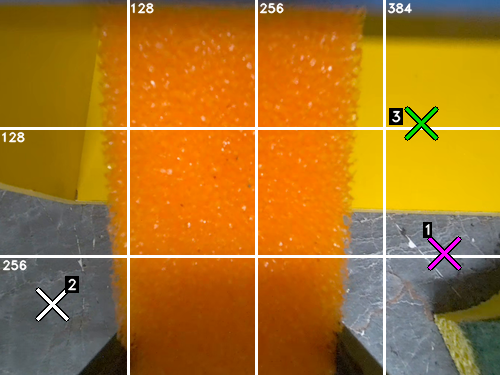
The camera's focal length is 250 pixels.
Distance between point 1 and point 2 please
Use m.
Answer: 0.227
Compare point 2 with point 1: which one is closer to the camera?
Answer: point 2
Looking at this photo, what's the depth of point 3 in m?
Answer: 0.155
